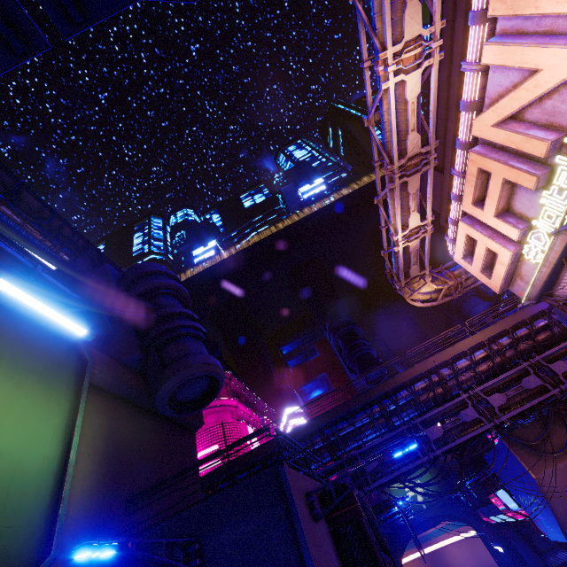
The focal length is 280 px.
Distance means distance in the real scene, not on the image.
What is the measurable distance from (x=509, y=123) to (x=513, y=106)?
91 centimetres

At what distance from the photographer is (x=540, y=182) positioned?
1086 cm

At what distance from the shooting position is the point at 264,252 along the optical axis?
256 ft

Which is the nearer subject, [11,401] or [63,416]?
[11,401]

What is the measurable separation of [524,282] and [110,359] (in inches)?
760

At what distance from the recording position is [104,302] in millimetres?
13305

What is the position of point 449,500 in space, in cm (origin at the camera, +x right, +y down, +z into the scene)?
(2509, 3271, 4281)

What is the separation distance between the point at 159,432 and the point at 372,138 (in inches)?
693

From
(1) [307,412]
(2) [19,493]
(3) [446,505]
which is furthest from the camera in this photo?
(1) [307,412]

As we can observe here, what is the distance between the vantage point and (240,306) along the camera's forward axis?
77750 millimetres

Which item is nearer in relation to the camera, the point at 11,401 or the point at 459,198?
the point at 11,401

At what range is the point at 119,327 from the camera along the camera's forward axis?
38.6ft

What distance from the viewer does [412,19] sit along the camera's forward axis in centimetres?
1098

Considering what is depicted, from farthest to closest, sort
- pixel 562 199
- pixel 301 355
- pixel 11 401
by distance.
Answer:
pixel 301 355 > pixel 562 199 > pixel 11 401

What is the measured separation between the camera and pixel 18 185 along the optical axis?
2789cm

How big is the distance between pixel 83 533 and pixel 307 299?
71.0 meters

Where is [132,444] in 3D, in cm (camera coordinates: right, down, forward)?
(-515, 549, 967)

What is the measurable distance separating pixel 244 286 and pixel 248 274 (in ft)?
11.7

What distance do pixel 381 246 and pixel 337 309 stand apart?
21.0m

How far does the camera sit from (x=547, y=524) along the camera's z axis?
68.5 ft

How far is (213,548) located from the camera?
6.45 m

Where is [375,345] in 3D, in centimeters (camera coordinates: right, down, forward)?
(2519, 1716, 7788)
